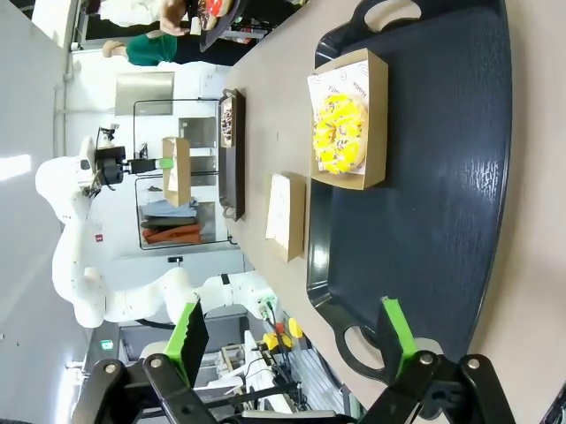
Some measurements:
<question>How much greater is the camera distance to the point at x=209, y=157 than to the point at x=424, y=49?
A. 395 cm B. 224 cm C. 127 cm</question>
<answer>A.</answer>
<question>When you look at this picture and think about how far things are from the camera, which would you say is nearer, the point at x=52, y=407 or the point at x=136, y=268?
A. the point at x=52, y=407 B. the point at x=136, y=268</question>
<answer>A.</answer>
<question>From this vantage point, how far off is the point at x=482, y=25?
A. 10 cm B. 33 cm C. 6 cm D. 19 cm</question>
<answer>D.</answer>
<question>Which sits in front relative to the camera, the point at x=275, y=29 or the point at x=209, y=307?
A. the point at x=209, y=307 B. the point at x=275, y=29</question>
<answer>B.</answer>
